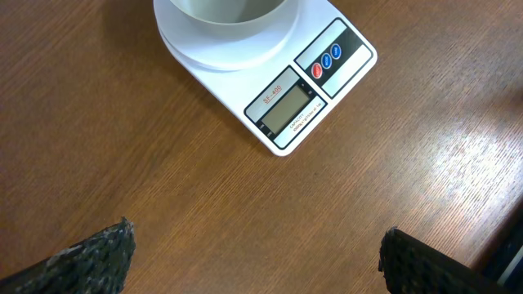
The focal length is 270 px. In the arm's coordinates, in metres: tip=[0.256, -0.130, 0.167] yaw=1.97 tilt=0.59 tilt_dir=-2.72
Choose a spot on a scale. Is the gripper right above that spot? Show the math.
Scale: pixel (279, 74)
Spot straight below the gripper: (262, 204)
Error right in the image ≈ 0.015 m
Error up in the image ≈ 0.128 m
Image right, in the arm's axes = (cos(yaw), sin(yaw)) = (cos(1.97), sin(1.97)) = (-0.389, 0.921)
Image up, in the arm's axes = (-sin(yaw), cos(yaw)) = (-0.921, -0.389)
Move = error right × image right + error up × image up = 0.015 × (-0.389, 0.921) + 0.128 × (-0.921, -0.389) = (-0.124, -0.036) m
Goal = tip + move = (0.256, -0.130) + (-0.124, -0.036) = (0.132, -0.166) m
Distance to move = √((-0.124)² + (-0.036)²) = 0.129 m
Lined up (within 0.02 m)? 0.129 ≥ 0.02, so no
